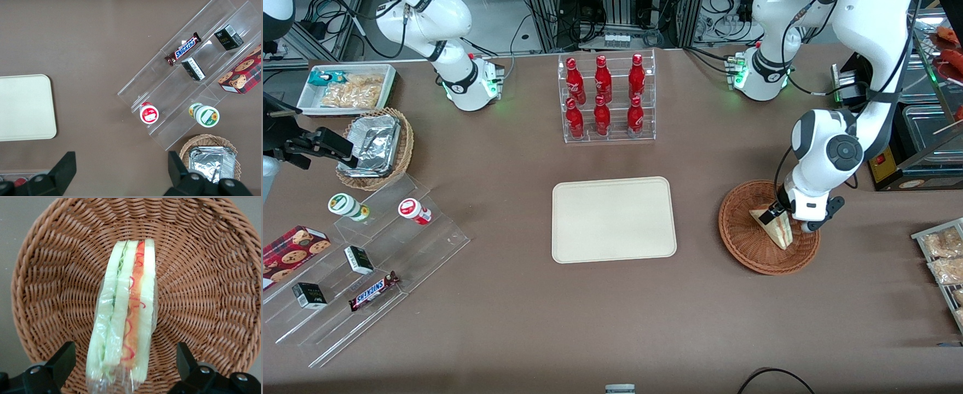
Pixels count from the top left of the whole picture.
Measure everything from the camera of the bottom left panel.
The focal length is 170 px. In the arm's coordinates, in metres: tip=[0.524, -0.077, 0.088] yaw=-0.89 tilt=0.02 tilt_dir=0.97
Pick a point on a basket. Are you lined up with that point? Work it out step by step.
Basket: pixel (210, 269)
Spot straight below the gripper: (127, 344)
Offset right in the picture ≈ 0.105 m
Offset up in the picture ≈ 0.067 m
Picture right, in the arm's axes = (cos(yaw), sin(yaw)) = (cos(-0.89), sin(-0.89)) = (0.629, -0.777)
Picture up, in the arm's axes = (-sin(yaw), cos(yaw)) = (0.777, 0.629)
Move = offset right × picture right + offset up × picture up = 0.105 × (0.629, -0.777) + 0.067 × (0.777, 0.629) = (0.118, -0.039) m
New position = tip + move = (0.524, -0.077) + (0.118, -0.039) = (0.642, -0.116) m
Distance to move = √(0.118² + (-0.039)²) = 0.124 m
Lined up (within 0.02 m)? 0.124 ≥ 0.02, so no
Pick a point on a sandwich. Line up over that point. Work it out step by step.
Sandwich: pixel (128, 314)
Spot straight below the gripper: (127, 344)
Offset right in the picture ≈ 0.002 m
Offset up in the picture ≈ 0.033 m
Picture right, in the arm's axes = (cos(yaw), sin(yaw)) = (cos(-0.89), sin(-0.89)) = (0.629, -0.777)
Picture up, in the arm's axes = (-sin(yaw), cos(yaw)) = (0.777, 0.629)
Move = offset right × picture right + offset up × picture up = 0.002 × (0.629, -0.777) + 0.033 × (0.777, 0.629) = (0.027, 0.019) m
New position = tip + move = (0.524, -0.077) + (0.027, 0.019) = (0.551, -0.058) m
Distance to move = √(0.027² + 0.019²) = 0.033 m
Lined up before moving (within 0.02 m)? 0.033 ≥ 0.02, so no
